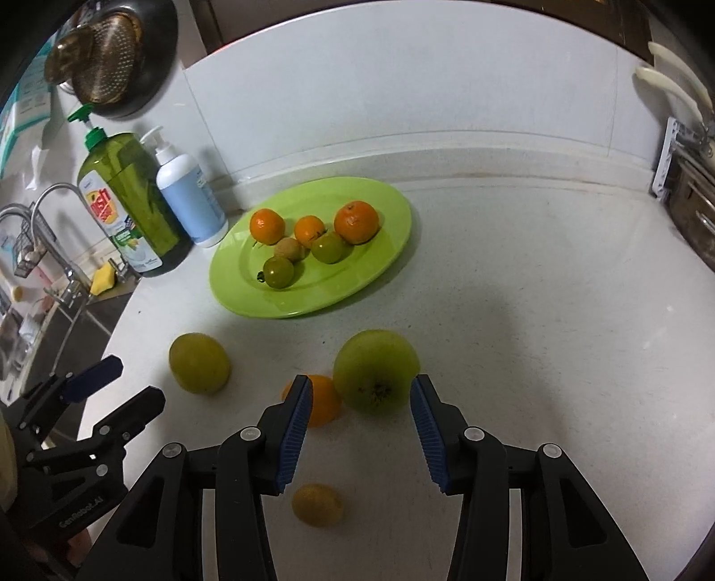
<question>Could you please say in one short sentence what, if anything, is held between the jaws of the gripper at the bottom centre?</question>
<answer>The gripper is open and is not holding anything between its jaws.</answer>
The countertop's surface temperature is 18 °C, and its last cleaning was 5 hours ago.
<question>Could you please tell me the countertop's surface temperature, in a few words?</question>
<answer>18 °C</answer>
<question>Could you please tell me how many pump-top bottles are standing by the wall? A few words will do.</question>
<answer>Two bottles</answer>
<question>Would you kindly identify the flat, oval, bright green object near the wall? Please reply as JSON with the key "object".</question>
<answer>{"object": "plate"}</answer>
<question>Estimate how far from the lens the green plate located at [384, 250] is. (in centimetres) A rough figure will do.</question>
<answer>23 centimeters or so.</answer>
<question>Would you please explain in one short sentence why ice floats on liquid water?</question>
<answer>Ice floats because it is less dense than liquid water.</answer>
